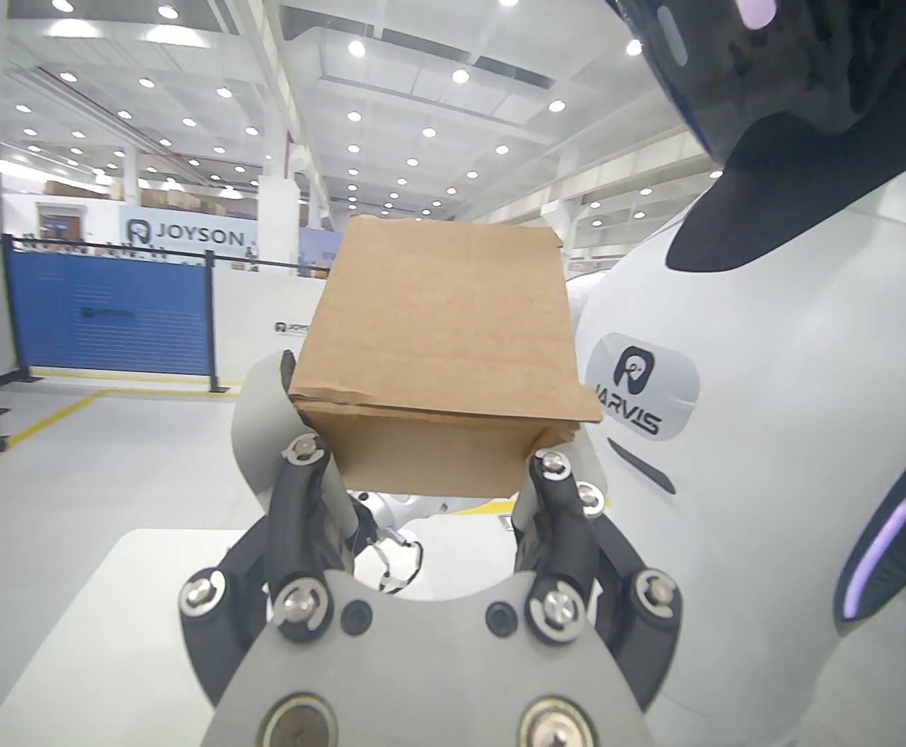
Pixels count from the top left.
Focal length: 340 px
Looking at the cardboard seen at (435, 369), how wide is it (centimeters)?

7.8 cm

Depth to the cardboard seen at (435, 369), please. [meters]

0.093 m

